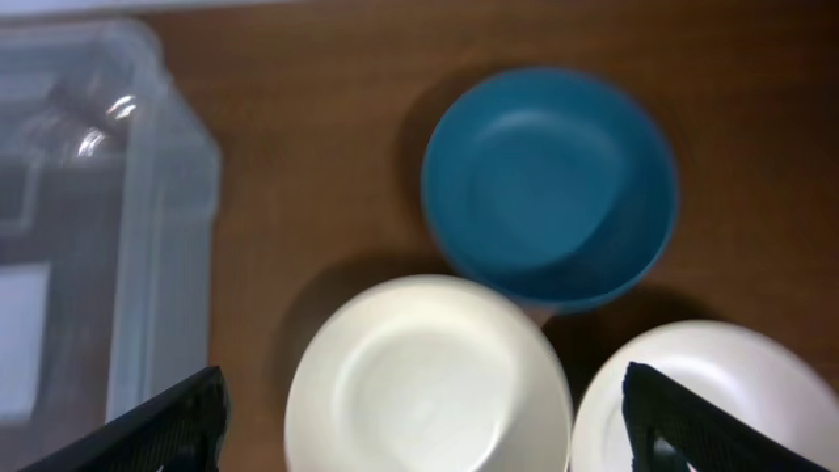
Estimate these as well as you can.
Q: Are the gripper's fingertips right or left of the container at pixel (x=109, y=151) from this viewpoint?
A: Right.
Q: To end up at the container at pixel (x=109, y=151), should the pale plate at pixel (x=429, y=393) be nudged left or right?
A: Left.
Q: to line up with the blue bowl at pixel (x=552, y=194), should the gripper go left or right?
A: Right.
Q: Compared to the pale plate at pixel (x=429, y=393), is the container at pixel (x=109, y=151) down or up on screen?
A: Up.
